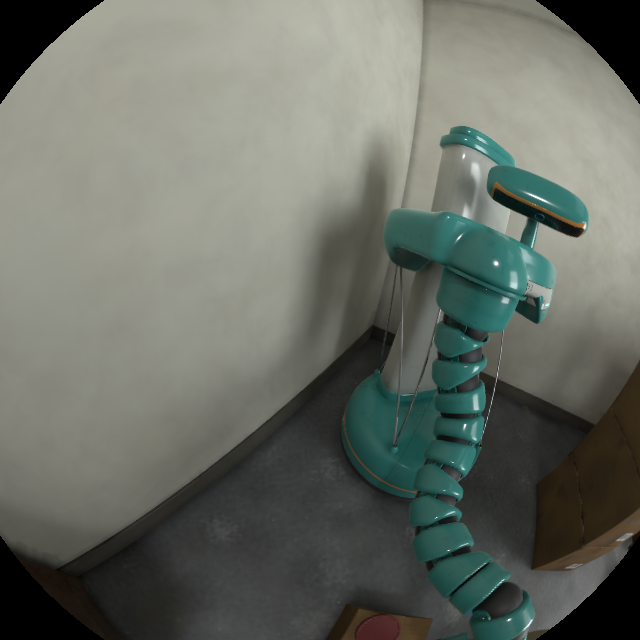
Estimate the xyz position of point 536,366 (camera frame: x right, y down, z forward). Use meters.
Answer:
(1.254, 0.269, 0.912)

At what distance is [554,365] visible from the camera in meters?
0.836

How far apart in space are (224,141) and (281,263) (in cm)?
29.2

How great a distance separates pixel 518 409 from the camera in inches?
37.99

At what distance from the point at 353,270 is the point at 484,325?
615 millimetres

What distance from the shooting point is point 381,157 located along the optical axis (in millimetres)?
707

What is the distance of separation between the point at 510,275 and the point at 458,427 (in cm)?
28.1

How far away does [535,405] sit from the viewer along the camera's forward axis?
0.942 m

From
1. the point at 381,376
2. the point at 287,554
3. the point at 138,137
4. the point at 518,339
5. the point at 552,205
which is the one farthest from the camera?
the point at 518,339

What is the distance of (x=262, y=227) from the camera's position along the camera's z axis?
41.5 cm

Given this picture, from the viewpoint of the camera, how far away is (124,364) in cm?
26.2

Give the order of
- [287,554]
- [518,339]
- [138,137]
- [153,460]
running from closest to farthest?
[138,137] → [153,460] → [287,554] → [518,339]

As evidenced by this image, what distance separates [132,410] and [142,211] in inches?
12.57

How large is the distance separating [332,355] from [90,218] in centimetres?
96.8

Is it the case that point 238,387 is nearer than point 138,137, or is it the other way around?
point 138,137

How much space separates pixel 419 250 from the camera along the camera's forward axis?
0.352 m

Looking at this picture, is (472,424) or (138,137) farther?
(472,424)

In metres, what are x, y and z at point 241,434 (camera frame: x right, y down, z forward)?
(-0.238, 0.347, 0.618)

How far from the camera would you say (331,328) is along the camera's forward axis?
89.7 centimetres

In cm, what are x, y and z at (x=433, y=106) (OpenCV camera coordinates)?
(61.0, -114.8, 76.3)

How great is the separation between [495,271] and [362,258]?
2.195 feet

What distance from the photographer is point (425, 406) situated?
0.722m
